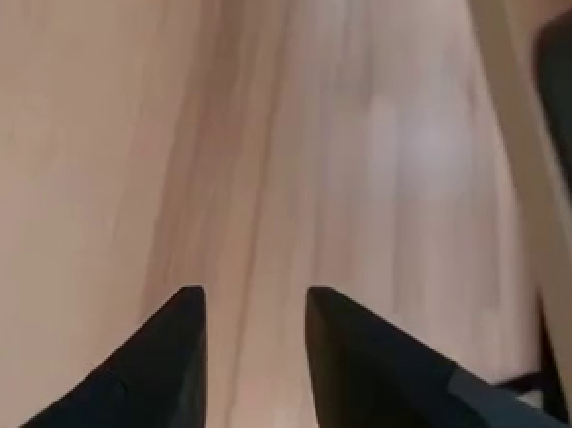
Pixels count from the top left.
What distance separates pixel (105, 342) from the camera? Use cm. 24.5 cm
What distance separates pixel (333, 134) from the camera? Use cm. 35.1 cm
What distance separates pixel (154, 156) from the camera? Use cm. 27.7 cm
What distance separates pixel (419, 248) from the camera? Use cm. 37.4 cm
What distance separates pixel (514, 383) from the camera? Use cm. 39.8 cm
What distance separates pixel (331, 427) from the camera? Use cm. 9.3 cm
